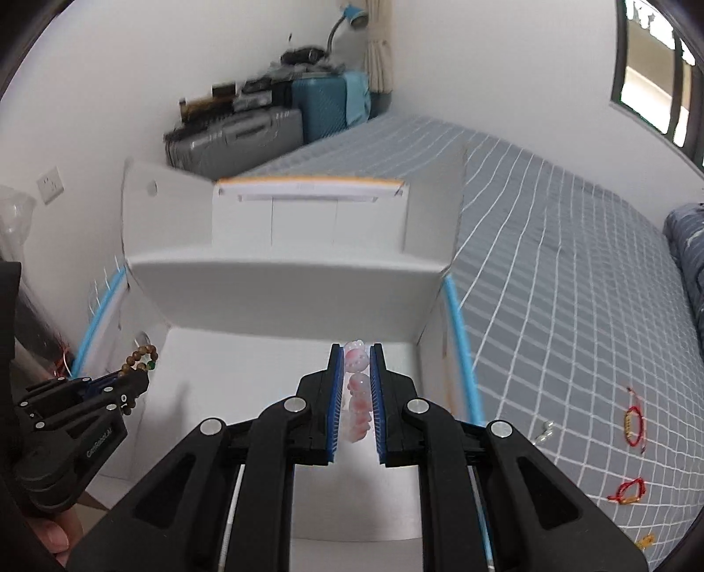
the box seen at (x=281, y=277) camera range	233 millimeters.
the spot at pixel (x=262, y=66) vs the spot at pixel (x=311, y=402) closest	The spot at pixel (x=311, y=402).
